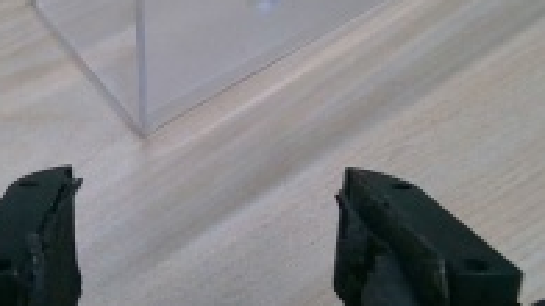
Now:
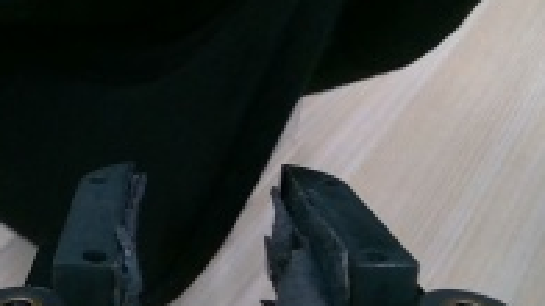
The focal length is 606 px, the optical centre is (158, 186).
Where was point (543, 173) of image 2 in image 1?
out of view
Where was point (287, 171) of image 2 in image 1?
on the gripper
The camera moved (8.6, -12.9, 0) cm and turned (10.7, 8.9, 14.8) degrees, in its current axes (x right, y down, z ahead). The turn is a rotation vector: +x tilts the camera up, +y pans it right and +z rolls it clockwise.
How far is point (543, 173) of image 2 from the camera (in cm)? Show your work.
Match in image 1: out of view, so can't triangulate
Depth ≈ 29.6 cm
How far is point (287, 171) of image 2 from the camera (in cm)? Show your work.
Match in image 1: it moves with the camera, so can't triangulate
Depth ≈ 11.8 cm
